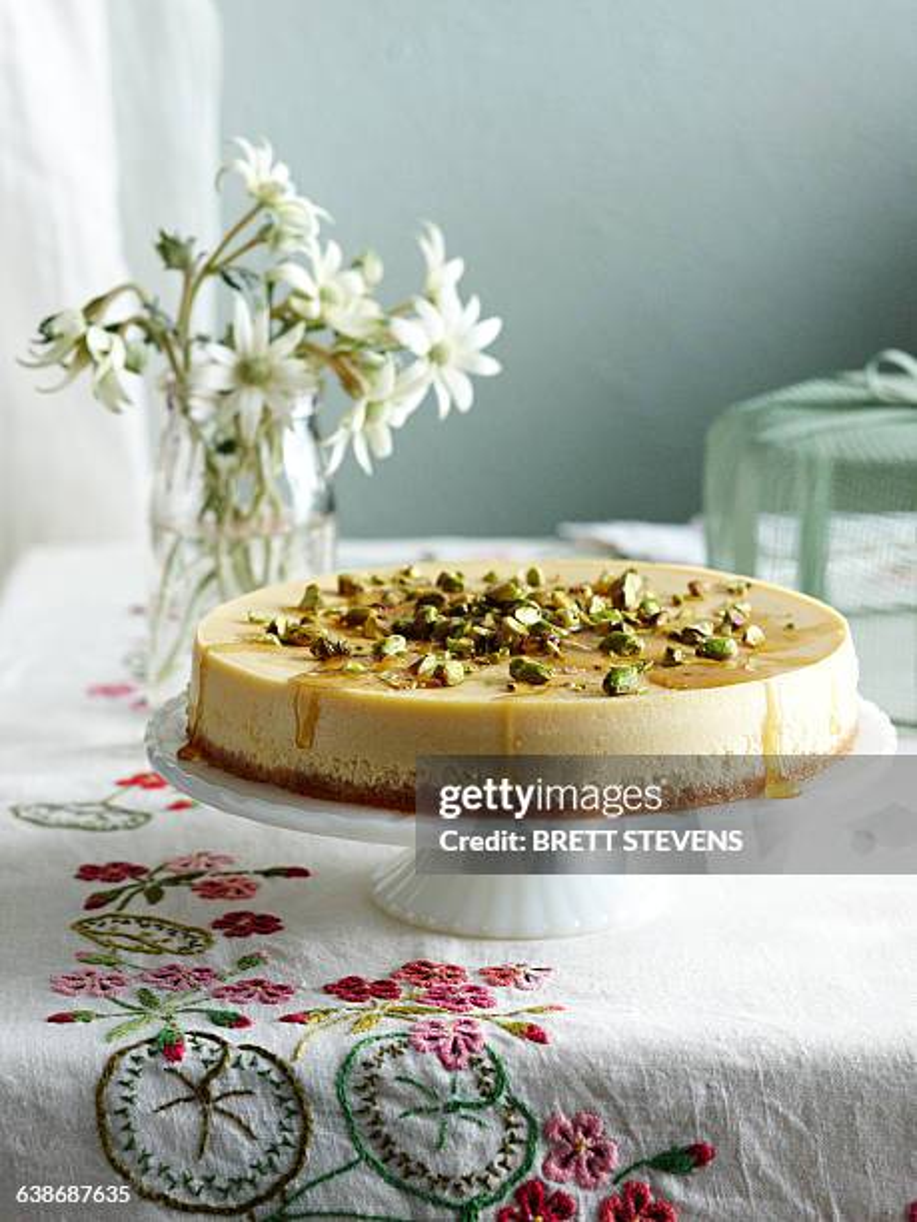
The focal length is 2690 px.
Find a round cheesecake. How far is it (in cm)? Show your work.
Location: (522, 673)
Endpoints: (192, 679), (852, 673)
Span in the image = √((852 − 192)² + (679 − 673)²) = 660 px
Actual span ≈ 23.1 cm
Distance from the camera = focal length × actual span / span in the image = 2690 × 23.1 / 660 = 94.2 cm
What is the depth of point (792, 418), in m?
1.296
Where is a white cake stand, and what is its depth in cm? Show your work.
Location: (440, 889)
Endpoints: (152, 763), (890, 751)
Span in the image = √((890 − 152)² + (763 − 751)²) = 738 px
Actual span ≈ 26.5 cm
Distance from the camera = focal length × actual span / span in the image = 2690 × 26.5 / 738 = 96.6 cm
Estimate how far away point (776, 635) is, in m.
0.989
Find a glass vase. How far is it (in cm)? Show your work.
Location: (230, 524)
Endpoints: (150, 703), (302, 400)
Span in the image = √((302 − 150)² + (703 − 400)²) = 339 px
Actual span ≈ 15.7 cm
Distance from the camera = focal length × actual span / span in the image = 2690 × 15.7 / 339 = 124.6 cm
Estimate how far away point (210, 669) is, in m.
0.957
